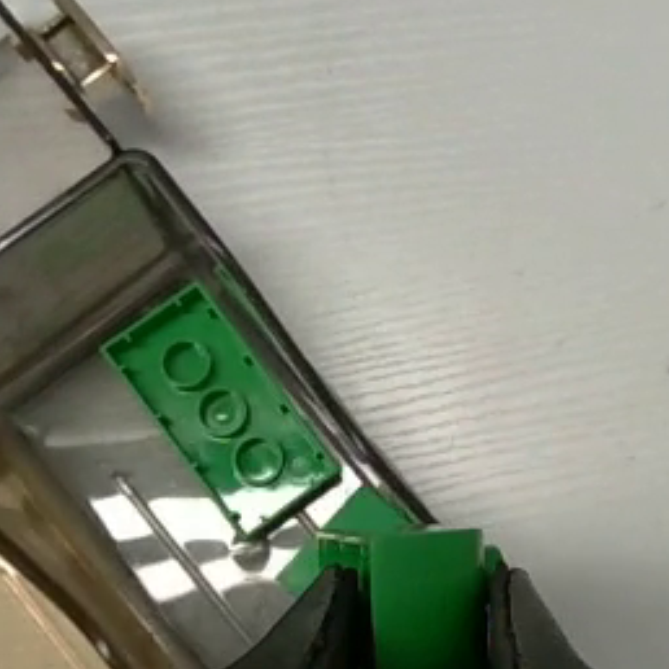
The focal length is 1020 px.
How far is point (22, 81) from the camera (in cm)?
28.4
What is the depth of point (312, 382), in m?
0.238
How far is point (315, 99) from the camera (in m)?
0.288
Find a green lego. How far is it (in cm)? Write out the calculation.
Pixel: (185, 356)
Opposite edges: (150, 315), (297, 510)
Span in the image = sqrt((297 - 150)^2 + (510 - 315)^2) = 244 px
Actual span: about 6.5 cm
Depth = focal length * actual span / span in the image = 1020 * 6.5 / 244 = 27.2 cm
